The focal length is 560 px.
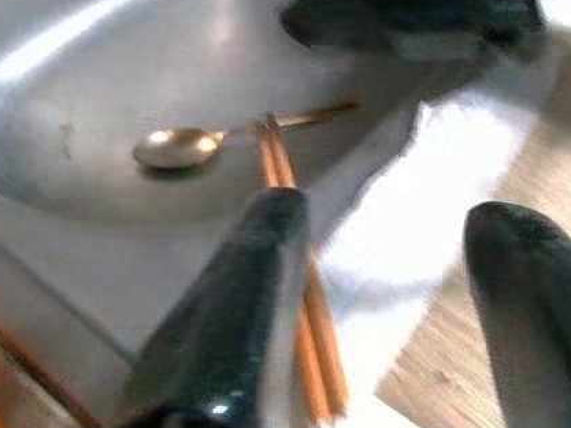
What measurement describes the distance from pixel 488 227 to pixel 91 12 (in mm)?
521

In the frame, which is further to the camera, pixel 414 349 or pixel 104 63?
pixel 104 63

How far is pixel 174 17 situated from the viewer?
55.6cm

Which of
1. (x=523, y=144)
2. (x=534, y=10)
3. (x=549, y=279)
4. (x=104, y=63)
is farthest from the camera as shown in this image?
(x=104, y=63)

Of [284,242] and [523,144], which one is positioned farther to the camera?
[523,144]

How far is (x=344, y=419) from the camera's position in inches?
7.16

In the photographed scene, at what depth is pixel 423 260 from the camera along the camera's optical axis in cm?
20.7

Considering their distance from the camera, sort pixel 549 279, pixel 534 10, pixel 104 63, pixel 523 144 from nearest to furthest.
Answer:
pixel 549 279 → pixel 534 10 → pixel 523 144 → pixel 104 63

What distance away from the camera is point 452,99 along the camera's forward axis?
0.812 ft

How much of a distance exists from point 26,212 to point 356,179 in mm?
132

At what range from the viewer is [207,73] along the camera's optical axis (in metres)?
0.524

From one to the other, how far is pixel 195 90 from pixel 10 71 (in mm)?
153

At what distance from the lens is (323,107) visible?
499 mm

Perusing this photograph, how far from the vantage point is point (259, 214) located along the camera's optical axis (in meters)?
0.093

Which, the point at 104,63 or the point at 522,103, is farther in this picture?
the point at 104,63

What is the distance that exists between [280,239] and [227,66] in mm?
474

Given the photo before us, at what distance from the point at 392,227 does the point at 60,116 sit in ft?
1.199

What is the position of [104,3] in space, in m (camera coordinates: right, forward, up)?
(-0.173, 0.534, 0.203)

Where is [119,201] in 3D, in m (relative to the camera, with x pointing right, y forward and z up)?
(-0.128, 0.445, 0.010)

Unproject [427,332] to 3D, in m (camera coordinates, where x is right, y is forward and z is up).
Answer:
(0.050, 0.193, -0.042)

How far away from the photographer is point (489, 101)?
0.244 m

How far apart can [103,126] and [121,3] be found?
0.146m

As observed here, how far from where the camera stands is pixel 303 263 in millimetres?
97
